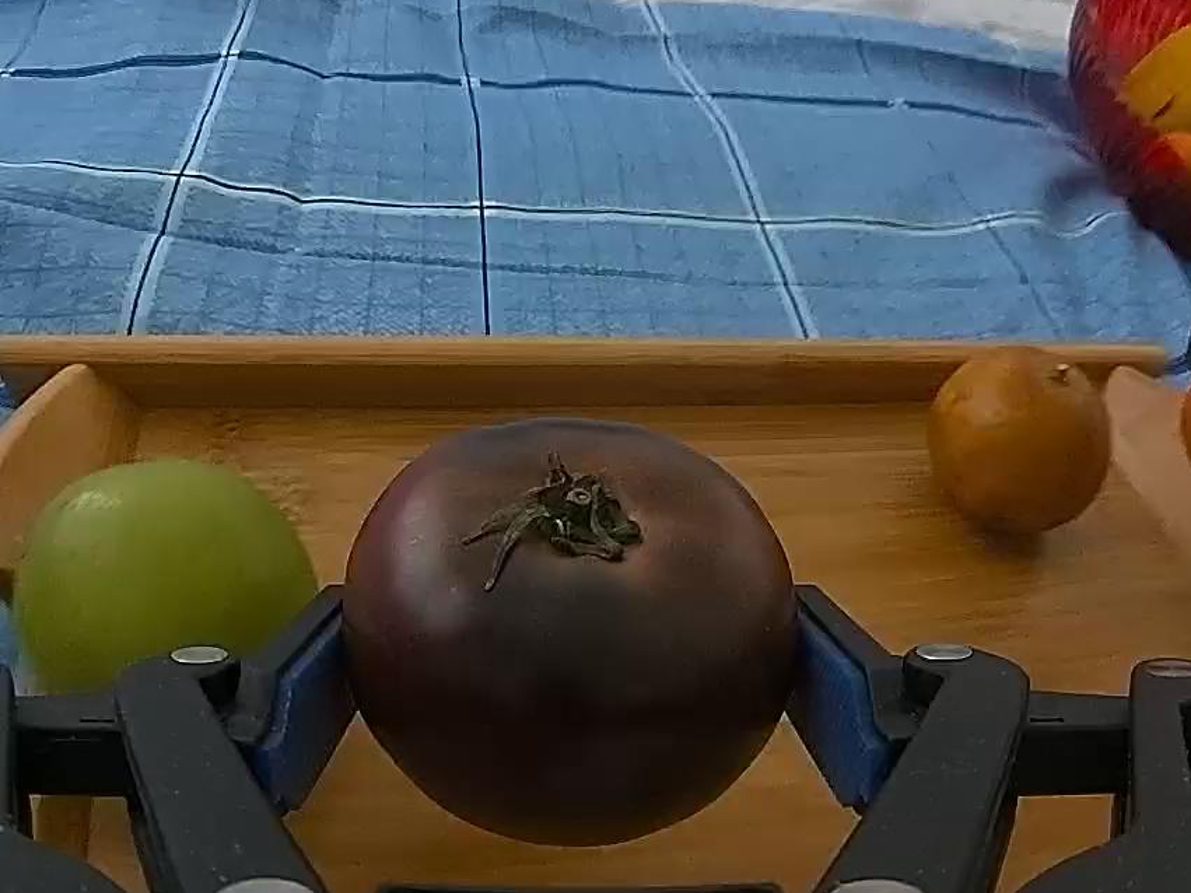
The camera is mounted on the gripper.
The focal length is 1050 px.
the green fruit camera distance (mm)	170
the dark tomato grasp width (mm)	57
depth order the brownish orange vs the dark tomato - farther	brownish orange
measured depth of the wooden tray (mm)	278
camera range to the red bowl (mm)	481
